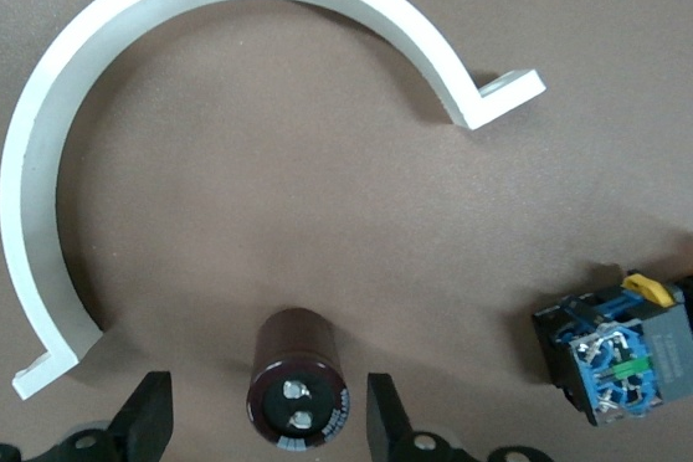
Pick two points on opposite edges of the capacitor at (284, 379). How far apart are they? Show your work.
True size ≈ 2.6 cm
Endpoints: (251, 379), (343, 379)
Apparent size = 343 - 251 = 92 px
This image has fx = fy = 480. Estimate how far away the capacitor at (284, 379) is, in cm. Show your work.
Depth = focal length × true size / apparent size = 480 × 2.6 / 92 = 13.6 cm
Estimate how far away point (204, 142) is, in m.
0.168
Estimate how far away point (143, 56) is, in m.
0.163
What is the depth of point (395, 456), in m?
0.107
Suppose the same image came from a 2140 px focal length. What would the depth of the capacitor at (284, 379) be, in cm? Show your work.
Depth = focal length × true size / apparent size = 2140 × 2.6 / 92 = 60.5 cm
